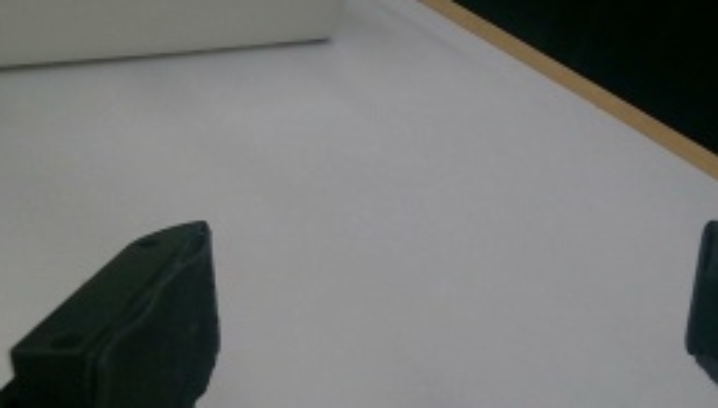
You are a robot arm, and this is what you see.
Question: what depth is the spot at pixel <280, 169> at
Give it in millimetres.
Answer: That's 305 mm.

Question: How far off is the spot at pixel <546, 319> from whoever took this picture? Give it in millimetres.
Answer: I'd estimate 260 mm.

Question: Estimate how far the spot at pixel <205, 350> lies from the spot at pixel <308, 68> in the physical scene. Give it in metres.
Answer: Somewhere around 0.325 m.

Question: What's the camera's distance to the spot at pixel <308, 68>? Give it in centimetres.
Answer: About 39.9 cm.

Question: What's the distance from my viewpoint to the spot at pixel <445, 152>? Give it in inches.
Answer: It's 14.0 in away.

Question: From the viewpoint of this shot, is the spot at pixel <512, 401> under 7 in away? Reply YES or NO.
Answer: NO

